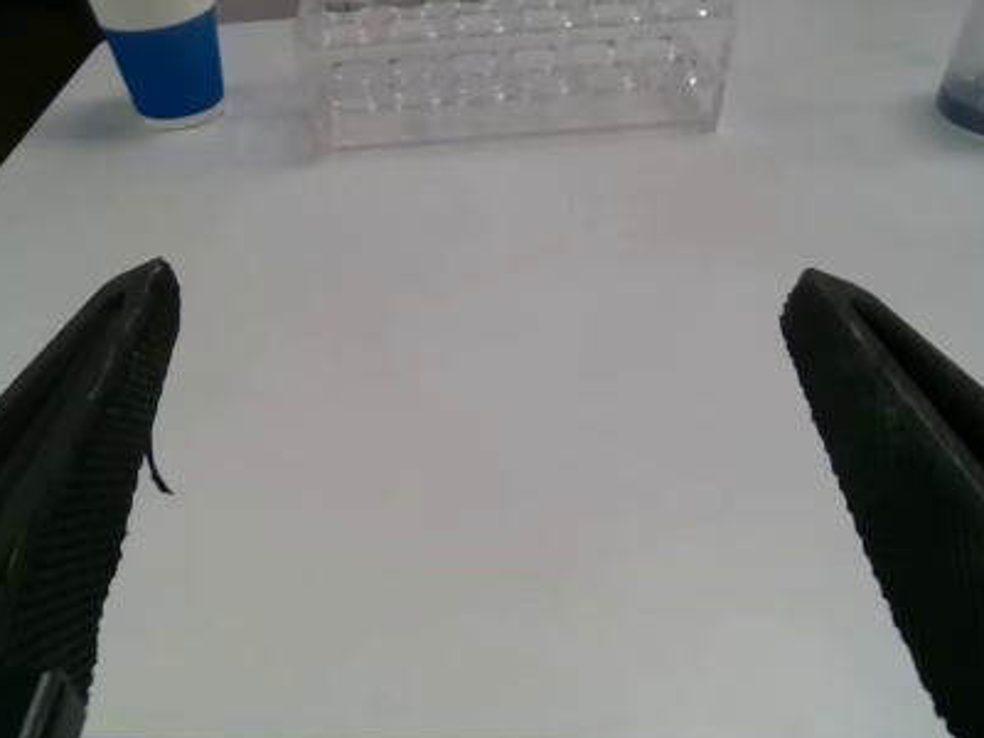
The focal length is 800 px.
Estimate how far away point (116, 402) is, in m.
0.096
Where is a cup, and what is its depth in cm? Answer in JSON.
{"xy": [156, 18], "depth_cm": 46.2}
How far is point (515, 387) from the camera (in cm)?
31.6
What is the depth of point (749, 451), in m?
0.283
